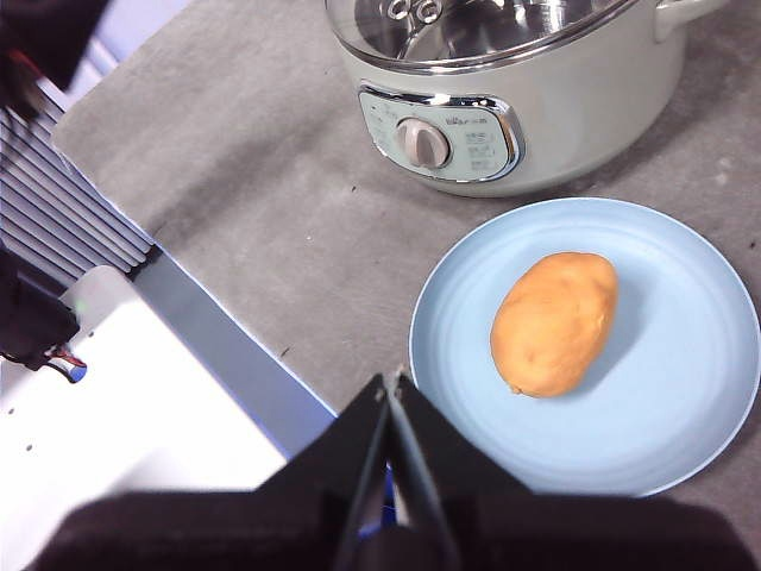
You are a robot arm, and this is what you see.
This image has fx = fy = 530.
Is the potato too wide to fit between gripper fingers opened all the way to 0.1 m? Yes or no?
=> no
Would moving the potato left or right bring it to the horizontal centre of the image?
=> left
